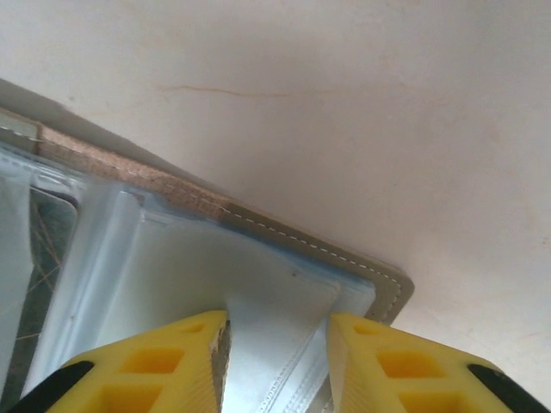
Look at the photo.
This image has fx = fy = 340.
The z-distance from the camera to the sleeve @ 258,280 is 9.0 centimetres.
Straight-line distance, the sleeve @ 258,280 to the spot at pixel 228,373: 3.2 centimetres.
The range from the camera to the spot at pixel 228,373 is 9.8 centimetres.
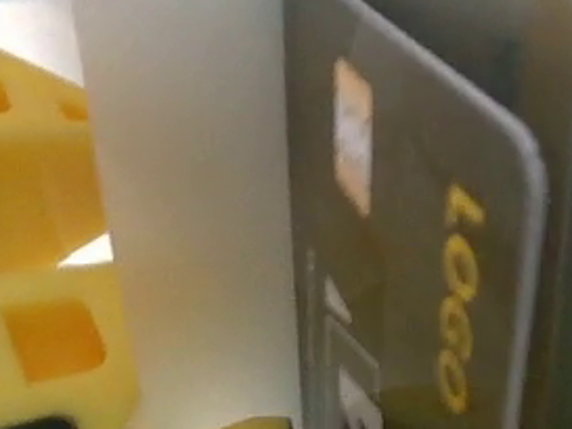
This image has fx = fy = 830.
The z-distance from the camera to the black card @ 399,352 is 6.9 centimetres.
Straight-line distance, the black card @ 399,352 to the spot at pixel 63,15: 12.3 centimetres.
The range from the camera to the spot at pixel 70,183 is 13.0 centimetres.
